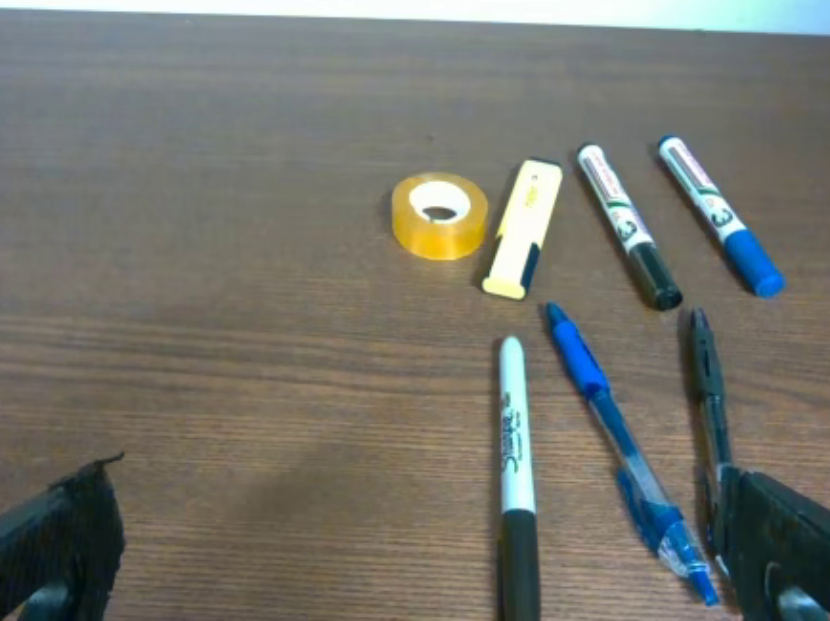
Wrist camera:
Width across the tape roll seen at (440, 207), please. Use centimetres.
5.0
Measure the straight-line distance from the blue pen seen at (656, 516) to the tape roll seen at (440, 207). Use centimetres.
20.0
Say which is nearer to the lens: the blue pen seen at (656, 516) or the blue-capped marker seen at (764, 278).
blue pen
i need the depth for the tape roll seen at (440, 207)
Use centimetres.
36.0
